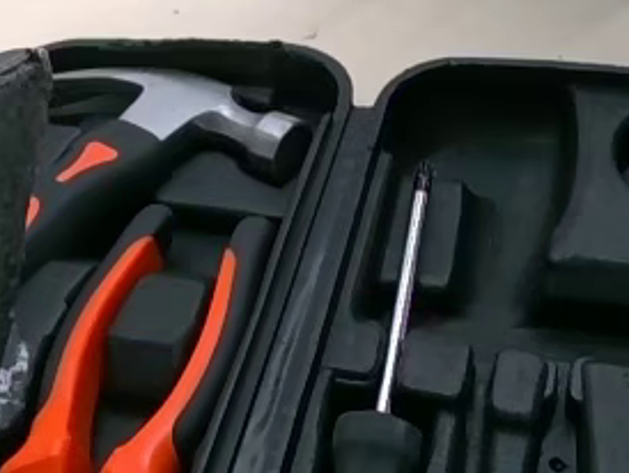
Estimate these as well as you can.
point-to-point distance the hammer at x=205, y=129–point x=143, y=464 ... 13.0 centimetres
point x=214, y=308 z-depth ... 25.5 centimetres
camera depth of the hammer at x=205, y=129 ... 31.3 centimetres
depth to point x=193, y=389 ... 23.7 centimetres
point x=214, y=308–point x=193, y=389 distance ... 2.6 centimetres
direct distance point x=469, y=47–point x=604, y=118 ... 9.5 centimetres
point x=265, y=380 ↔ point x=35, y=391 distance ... 6.2 centimetres
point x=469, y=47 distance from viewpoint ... 36.8 centimetres
